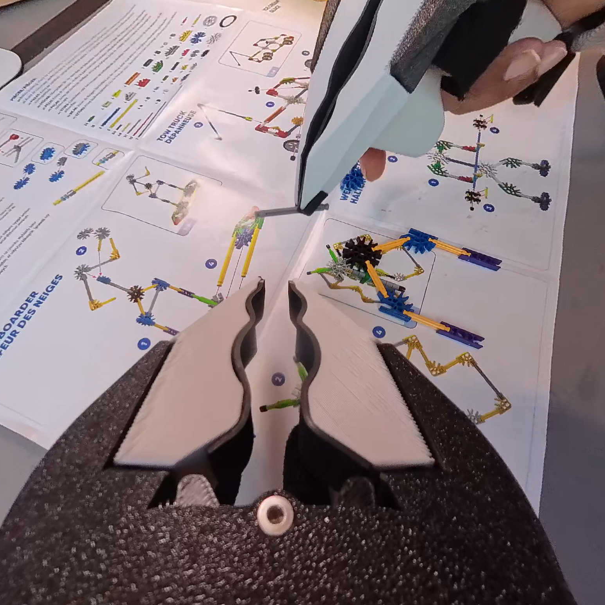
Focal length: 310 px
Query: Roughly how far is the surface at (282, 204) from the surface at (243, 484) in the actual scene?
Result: Roughly 164 millimetres in a straight line.
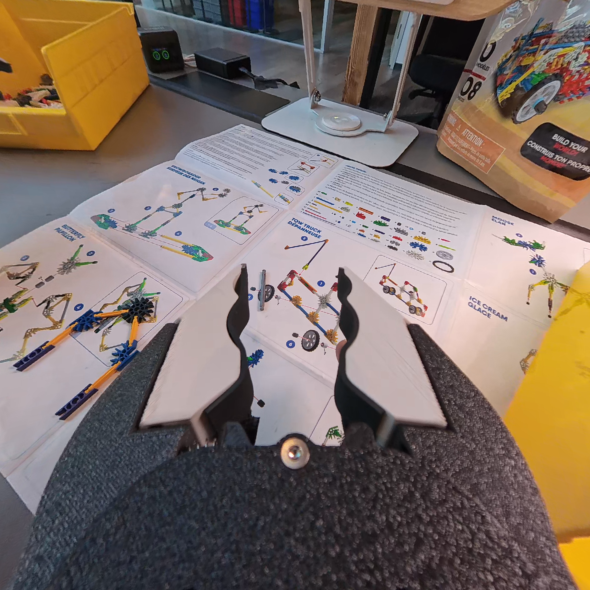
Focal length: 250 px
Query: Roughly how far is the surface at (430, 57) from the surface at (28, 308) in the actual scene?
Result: Roughly 2257 millimetres in a straight line.
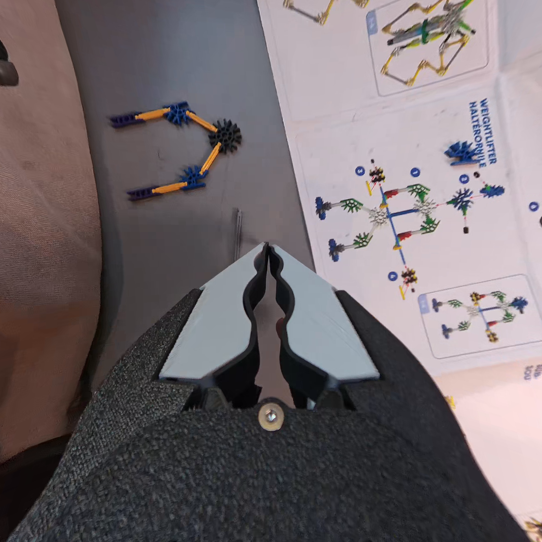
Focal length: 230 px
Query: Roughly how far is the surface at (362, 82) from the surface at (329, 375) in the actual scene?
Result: Roughly 191 millimetres in a straight line.
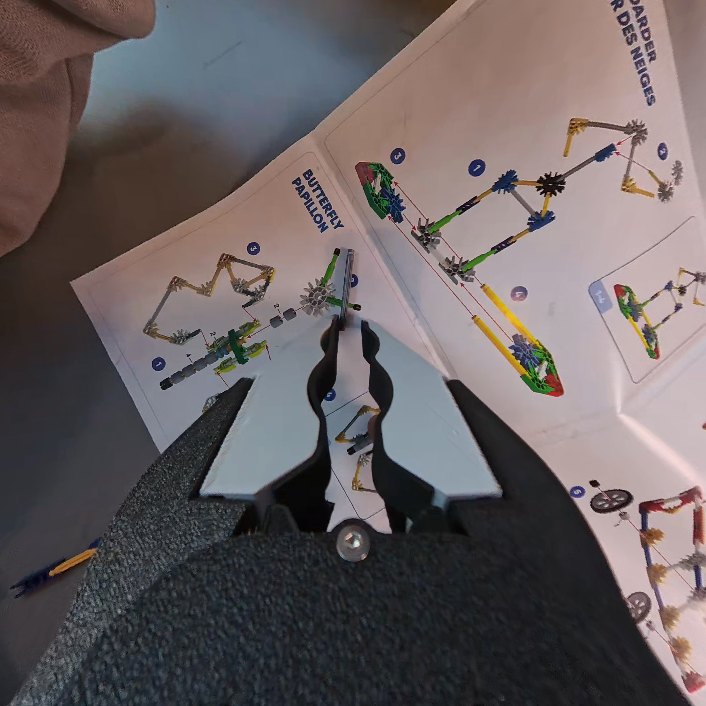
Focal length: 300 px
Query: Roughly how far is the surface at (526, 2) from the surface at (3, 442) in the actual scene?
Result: Roughly 328 millimetres in a straight line.
